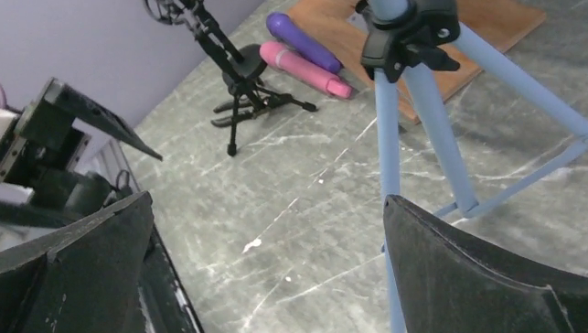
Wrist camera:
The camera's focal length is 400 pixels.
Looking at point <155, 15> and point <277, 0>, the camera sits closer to point <155, 15>.
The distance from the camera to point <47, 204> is 38.5 centimeters.
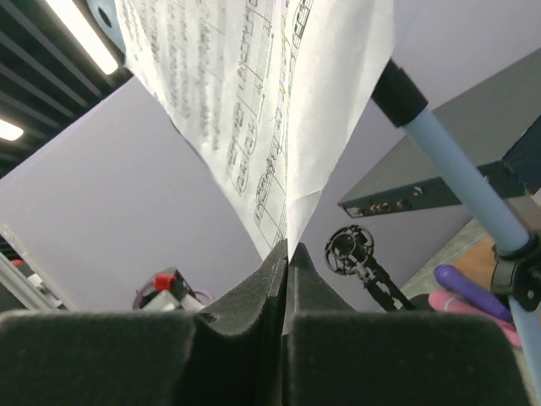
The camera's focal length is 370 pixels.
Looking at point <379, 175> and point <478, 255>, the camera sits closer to point <379, 175>.
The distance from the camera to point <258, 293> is 8.8 centimeters.
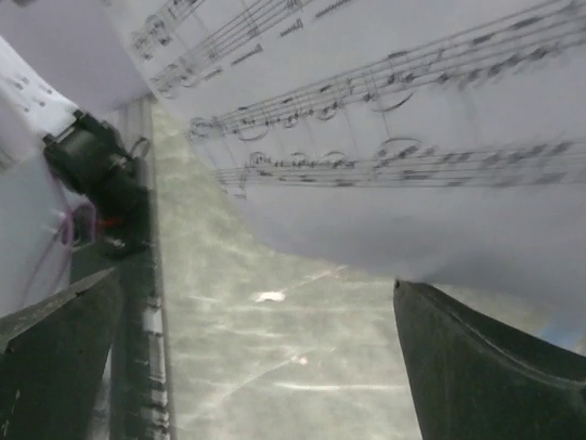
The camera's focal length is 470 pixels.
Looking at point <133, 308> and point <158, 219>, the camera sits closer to point <133, 308>.
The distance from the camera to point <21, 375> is 8.8 centimeters.
